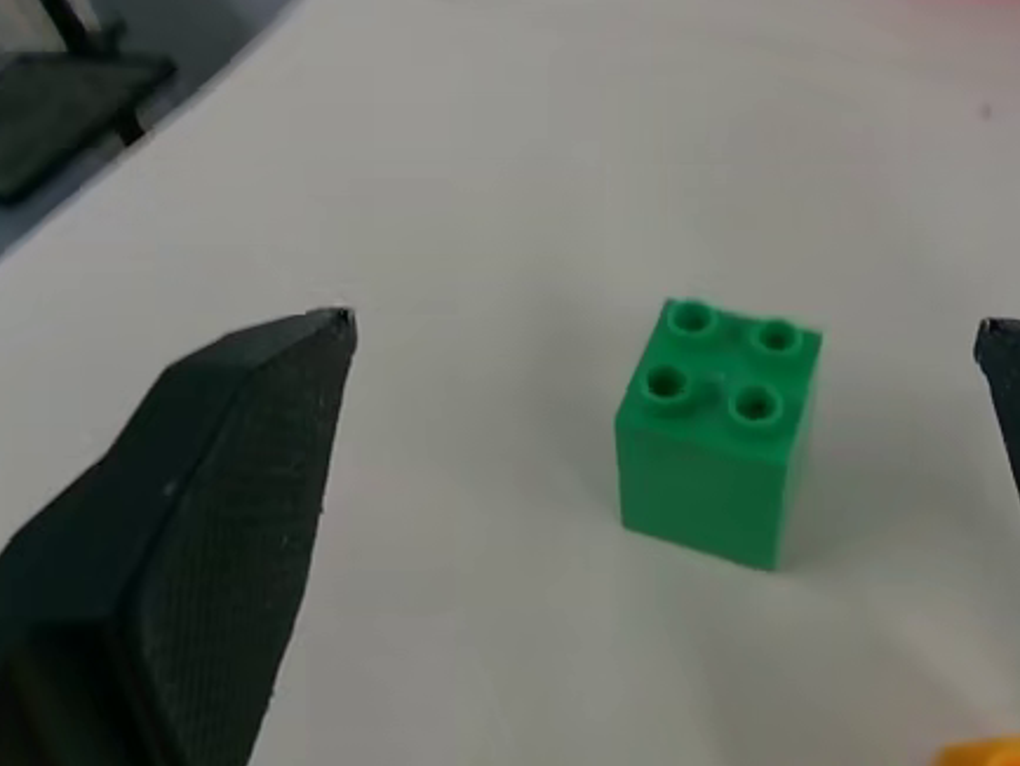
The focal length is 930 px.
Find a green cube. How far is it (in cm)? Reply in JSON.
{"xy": [717, 428], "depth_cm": 14.9}
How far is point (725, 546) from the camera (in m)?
0.162
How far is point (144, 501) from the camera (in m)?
0.062
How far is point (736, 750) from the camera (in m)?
0.139
